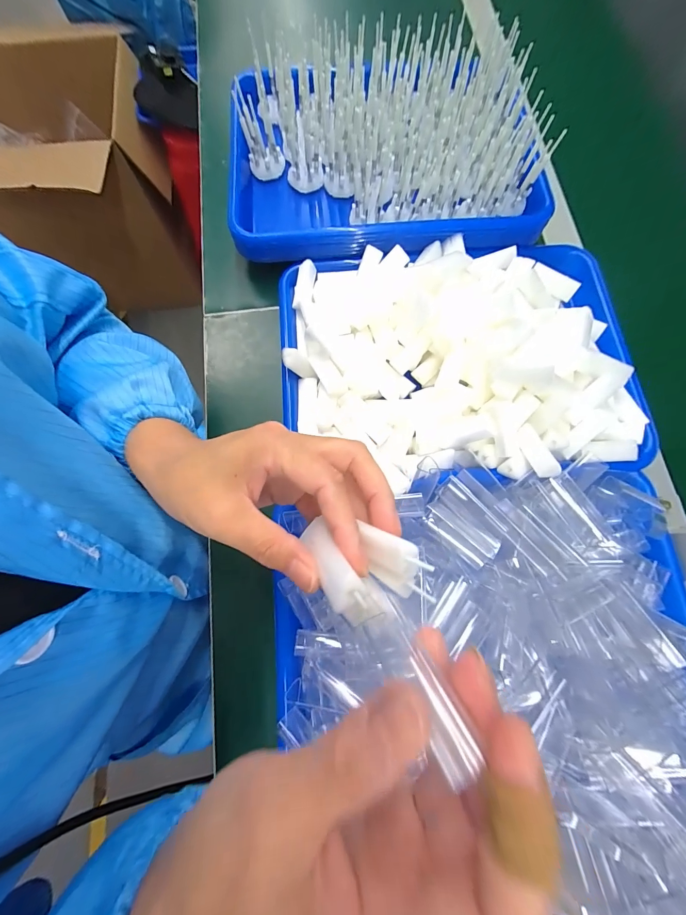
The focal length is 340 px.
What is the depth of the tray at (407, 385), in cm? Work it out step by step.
Opposite edges: (284, 367), (633, 369)
Physical size: about 31.8 cm
Size in the image = sqrt((633 - 284)^2 + (369 - 367)^2) = 349 px
Depth = focal length * physical size / size in the image = 340 * 31.8 / 349 = 31.0 cm
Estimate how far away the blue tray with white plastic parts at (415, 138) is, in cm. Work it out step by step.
Opposite edges: (231, 134), (565, 134)
Physical size: about 35.4 cm
Size in the image = 565 - 231 = 334 px
Depth = focal length * physical size / size in the image = 340 * 35.4 / 334 = 36.0 cm
